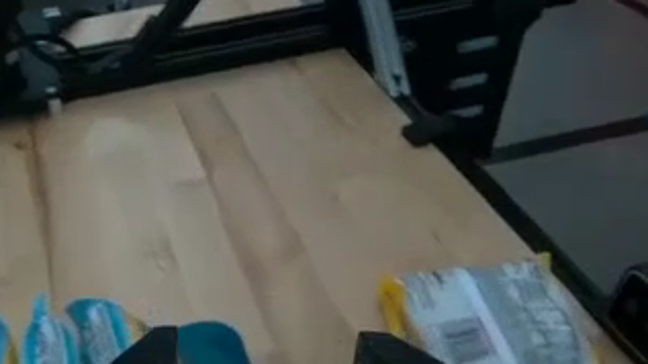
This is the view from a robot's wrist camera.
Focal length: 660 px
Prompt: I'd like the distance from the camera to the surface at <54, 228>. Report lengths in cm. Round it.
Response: 50

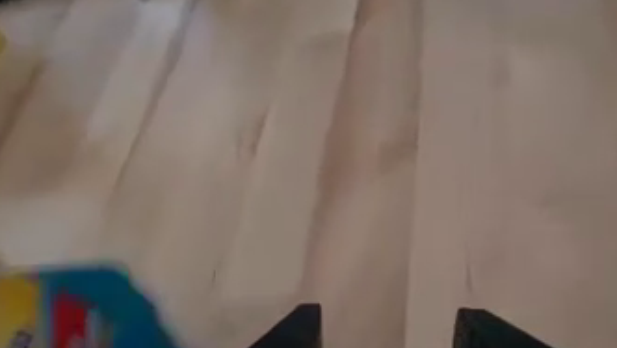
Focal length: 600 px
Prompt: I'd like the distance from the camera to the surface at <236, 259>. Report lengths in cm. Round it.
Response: 30

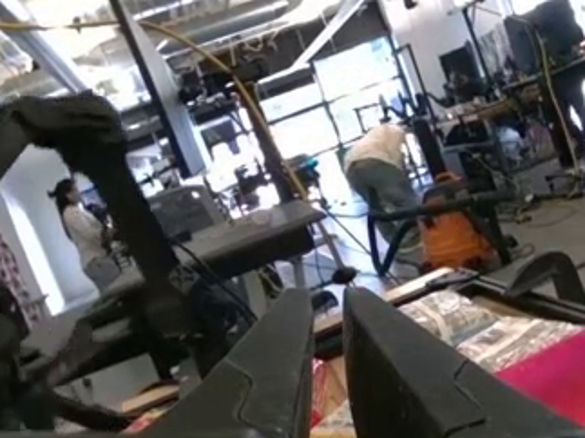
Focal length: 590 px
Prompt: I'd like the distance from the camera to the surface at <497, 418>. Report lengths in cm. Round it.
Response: 6

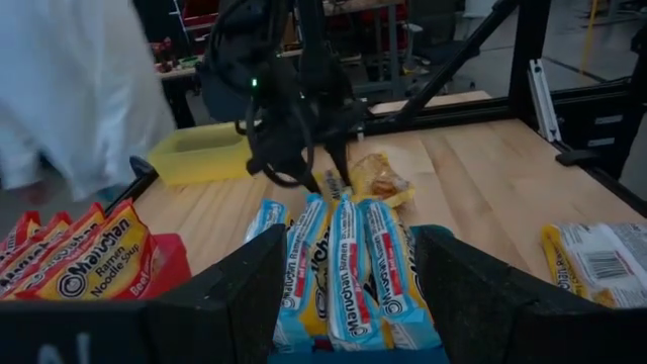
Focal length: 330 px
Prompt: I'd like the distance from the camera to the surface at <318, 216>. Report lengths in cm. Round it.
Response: 29

